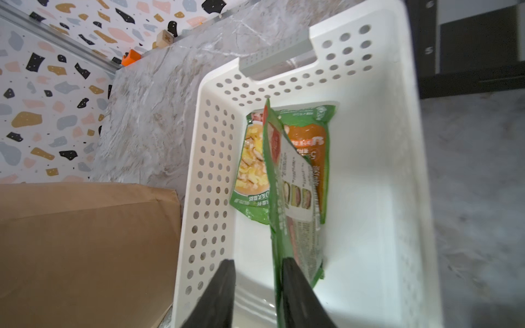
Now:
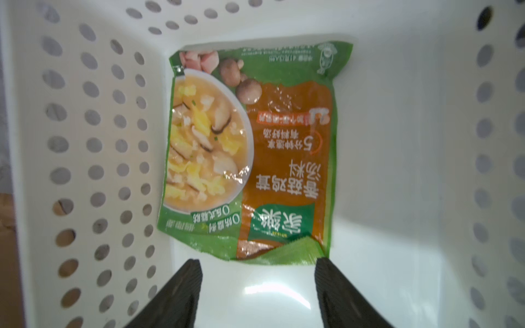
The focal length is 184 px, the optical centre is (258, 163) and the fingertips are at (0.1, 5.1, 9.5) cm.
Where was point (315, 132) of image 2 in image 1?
[316, 149]
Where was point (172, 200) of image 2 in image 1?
[239, 188]
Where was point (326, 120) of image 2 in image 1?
[321, 142]
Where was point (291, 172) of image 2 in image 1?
[303, 171]
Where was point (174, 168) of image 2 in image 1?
[242, 170]
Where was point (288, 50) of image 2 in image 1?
[302, 110]
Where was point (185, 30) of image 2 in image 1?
[255, 103]
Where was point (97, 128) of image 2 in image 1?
[214, 145]
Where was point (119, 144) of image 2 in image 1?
[220, 154]
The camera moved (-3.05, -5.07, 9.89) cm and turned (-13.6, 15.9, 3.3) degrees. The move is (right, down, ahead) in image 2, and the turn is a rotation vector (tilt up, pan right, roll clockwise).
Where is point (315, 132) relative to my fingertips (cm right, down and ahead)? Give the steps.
In image 1: (316, 149)
Lens distortion: small
Without the rotation = (316, 149) rotated by (13.6, -15.9, -3.3) degrees = (262, 103)
Disparity in x = 262 - 315 = -53 px
Pixels from centre = 262 - 258 = 4 px
Depth = (focal length × move right - pixels from centre × move ahead) / disparity = (184 × (-3.05) - 4 × 9.89) / (-53) = (-561.2 - 39.56) / (-53) = -600.76 / (-53) = 11.3 cm
Right of the camera = (x - centre x) × depth / focal length = (315 - 258) × 11.3 / 184 = 3.5 cm
Down from the camera = (y - centre y) × depth / focal length = (132 - 163) × 11.3 / 184 = -1.9 cm
Offset = (right, down, depth) - fingertips = (3.5, -1.9, 11.3) - (0.1, 5.1, 9.5) = (3.4, -7.0, 1.8) cm
Between the fingers? no
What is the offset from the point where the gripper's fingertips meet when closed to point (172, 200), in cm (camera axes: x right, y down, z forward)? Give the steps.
In image 1: (239, 188)
Lens distortion: small
Without the rotation = (239, 188) rotated by (13.6, -15.9, -3.3) degrees = (185, 147)
Disparity in y = 147 - 200 = -53 px
Pixels from centre = 147 - 163 = -16 px
Depth = (focal length × move down - pixels from centre × move ahead) / disparity = (184 × (-5.07) - (-16) × 9.89) / (-53) = (-932.88 - (-158.24)) / (-53) = -774.64 / (-53) = 14.6 cm
Right of the camera = (x - centre x) × depth / focal length = (172 - 258) × 14.6 / 184 = -6.8 cm
Down from the camera = (y - centre y) × depth / focal length = (200 - 163) × 14.6 / 184 = 2.9 cm
Offset = (right, down, depth) - fingertips = (-6.8, 2.9, 14.6) - (0.1, 5.1, 9.5) = (-6.9, -2.2, 5.1) cm
Between the fingers? no
